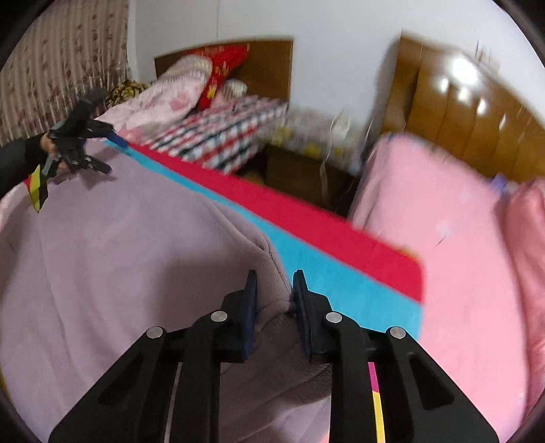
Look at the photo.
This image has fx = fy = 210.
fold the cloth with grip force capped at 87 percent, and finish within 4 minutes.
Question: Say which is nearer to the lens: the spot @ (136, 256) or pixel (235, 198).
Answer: spot @ (136, 256)

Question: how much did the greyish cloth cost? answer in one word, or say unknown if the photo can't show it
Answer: unknown

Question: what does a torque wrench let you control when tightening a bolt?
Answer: how much turning force is applied

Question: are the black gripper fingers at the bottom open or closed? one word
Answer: closed

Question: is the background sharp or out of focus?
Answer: out of focus and blurry

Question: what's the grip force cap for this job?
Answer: the grip force is capped at 87 percent.

